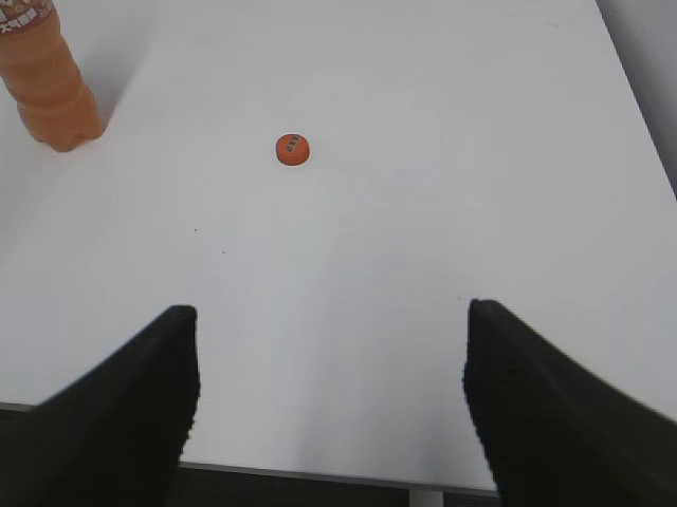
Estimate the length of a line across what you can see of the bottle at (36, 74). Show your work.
True span ~ 5.5 cm
Edges: (7, 87), (73, 59)
Span in the image = sqrt((73 - 7)**2 + (87 - 59)**2) = 72 px
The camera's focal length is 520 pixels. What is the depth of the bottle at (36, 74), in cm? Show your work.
Distance from the camera = focal length * true span / span in the image = 520 * 5.5 / 72 = 39.7 cm
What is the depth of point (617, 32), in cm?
60.1
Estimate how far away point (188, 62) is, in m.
0.54
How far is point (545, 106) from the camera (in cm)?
51.4
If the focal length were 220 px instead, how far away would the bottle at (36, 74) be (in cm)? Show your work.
Distance from the camera = focal length * true span / span in the image = 220 * 5.5 / 72 = 16.8 cm
